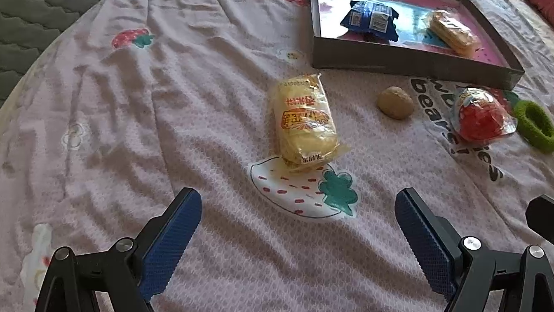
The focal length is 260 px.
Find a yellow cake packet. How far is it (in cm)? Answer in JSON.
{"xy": [308, 137], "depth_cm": 17.7}
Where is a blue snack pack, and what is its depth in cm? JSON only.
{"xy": [367, 16], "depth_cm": 28.7}
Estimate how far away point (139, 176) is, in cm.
16.8
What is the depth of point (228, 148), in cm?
18.6
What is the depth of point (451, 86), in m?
0.267
